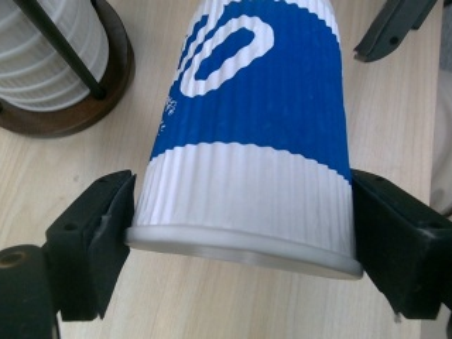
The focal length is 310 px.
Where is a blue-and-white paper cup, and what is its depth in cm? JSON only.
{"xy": [246, 199], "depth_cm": 5.9}
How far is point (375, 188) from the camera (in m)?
0.078
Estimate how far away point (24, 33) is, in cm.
12.4
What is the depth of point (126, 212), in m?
0.084
